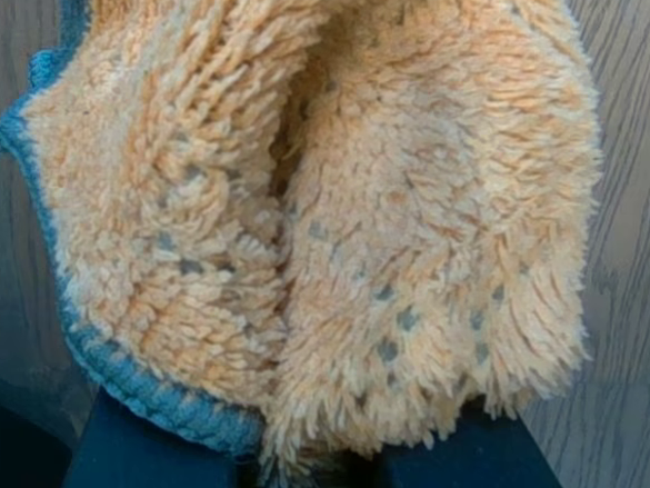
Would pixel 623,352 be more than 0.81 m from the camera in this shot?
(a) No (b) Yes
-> (a) No
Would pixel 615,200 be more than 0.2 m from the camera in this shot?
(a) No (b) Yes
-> (b) Yes
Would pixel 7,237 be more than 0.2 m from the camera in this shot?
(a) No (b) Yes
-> (b) Yes
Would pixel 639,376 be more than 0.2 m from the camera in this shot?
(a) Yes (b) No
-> (a) Yes
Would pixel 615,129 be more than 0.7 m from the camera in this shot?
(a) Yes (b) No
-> (b) No
